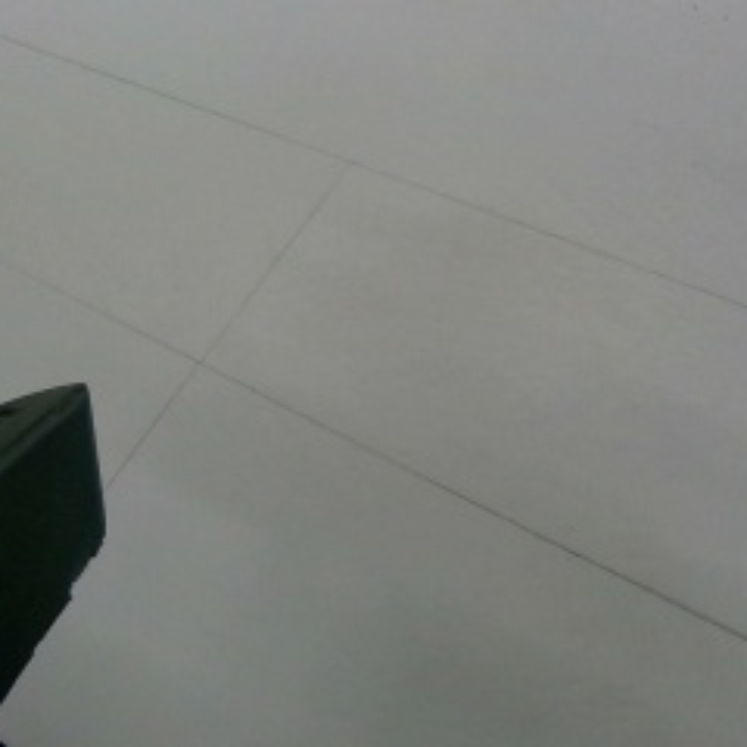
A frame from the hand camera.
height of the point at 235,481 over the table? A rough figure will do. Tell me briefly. Its height is 0.00 meters.
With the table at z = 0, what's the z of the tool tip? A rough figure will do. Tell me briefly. The drop is 0.08 meters.
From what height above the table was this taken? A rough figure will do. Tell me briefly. It's 0.18 meters up.
